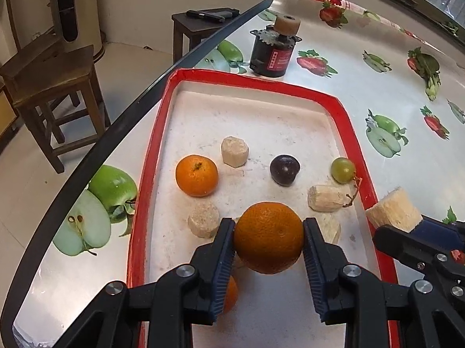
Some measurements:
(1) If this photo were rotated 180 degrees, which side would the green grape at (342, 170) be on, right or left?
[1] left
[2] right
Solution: 1
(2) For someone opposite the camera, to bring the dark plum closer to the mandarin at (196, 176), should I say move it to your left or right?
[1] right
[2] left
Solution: 1
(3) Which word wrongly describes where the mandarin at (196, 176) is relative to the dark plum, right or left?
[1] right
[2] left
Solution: 1
